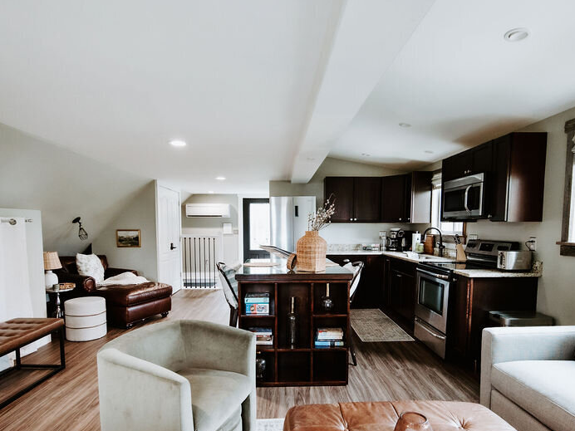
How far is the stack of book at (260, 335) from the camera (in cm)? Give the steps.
Edges: (247, 329), (272, 329)
Physical size ≈ 20.5 cm
Apparent size = 272 - 247 = 25 px
Focal length ≈ 310 px
Distance = focal length * physical size / apparent size = 310 * 20.5 / 25 = 254.2 cm
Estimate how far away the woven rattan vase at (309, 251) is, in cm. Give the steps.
Edges: (311, 230), (311, 272)
Physical size ≈ 35.4 cm
Apparent size = 272 - 230 = 42 px
Distance = focal length * physical size / apparent size = 310 * 35.4 / 42 = 261.3 cm
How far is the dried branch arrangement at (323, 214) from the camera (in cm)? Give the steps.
Edges: (307, 229), (335, 205)
Physical size ≈ 33.3 cm
Apparent size = sqrt((335 - 307)^2 + (229 - 205)^2) = 37 px
Distance = focal length * physical size / apparent size = 310 * 33.3 / 37 = 279.0 cm
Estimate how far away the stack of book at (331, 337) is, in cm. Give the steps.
Edges: (314, 337), (343, 337)
Physical size ≈ 24.1 cm
Apparent size = 343 - 314 = 29 px
Distance = focal length * physical size / apparent size = 310 * 24.1 / 29 = 257.6 cm
